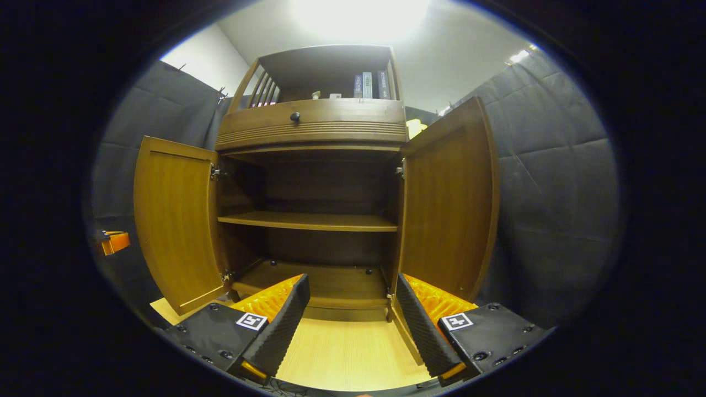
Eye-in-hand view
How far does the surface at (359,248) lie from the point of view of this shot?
78.1 cm.
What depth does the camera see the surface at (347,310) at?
52.5 cm.
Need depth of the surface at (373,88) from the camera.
54.7 cm.
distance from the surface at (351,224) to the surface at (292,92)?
84.1 cm.
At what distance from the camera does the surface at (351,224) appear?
44.3 cm.
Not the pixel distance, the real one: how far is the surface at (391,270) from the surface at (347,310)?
25.2 cm.
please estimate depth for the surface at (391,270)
48.0 cm.
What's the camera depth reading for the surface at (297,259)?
77.6 cm.
